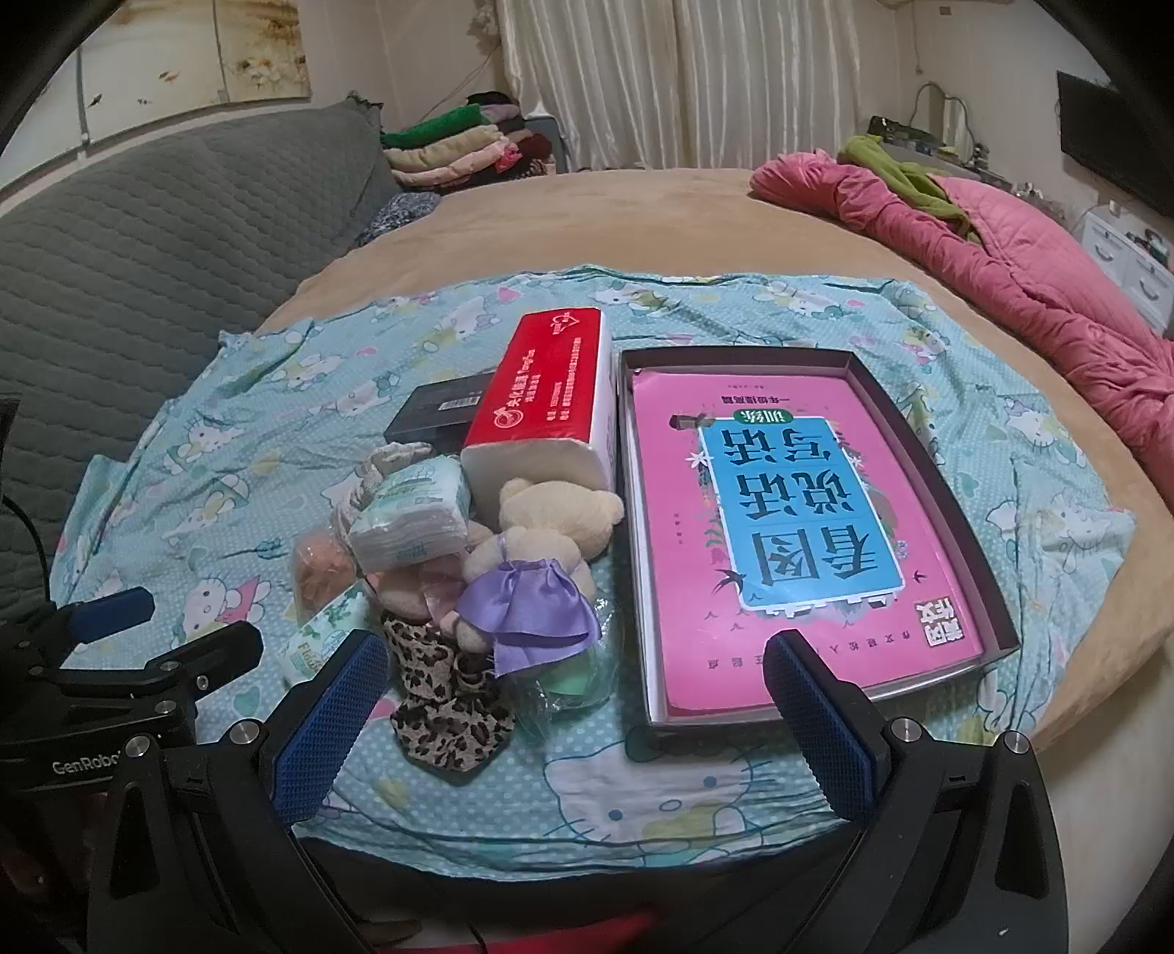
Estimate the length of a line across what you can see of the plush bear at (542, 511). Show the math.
Real span ~ 5.7 cm
Opposite edges: (500, 501), (611, 529)
Apparent span = sqrt((611 - 500)**2 + (529 - 501)**2) = 114 px
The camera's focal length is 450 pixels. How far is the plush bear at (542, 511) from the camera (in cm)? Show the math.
Depth = focal length * real span / apparent span = 450 * 5.7 / 114 = 22.5 cm
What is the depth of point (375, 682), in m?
0.102
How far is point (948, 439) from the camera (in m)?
0.299
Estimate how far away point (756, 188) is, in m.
0.919
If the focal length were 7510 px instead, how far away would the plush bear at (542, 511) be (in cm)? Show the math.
Depth = focal length * real span / apparent span = 7510 * 5.7 / 114 = 375.5 cm
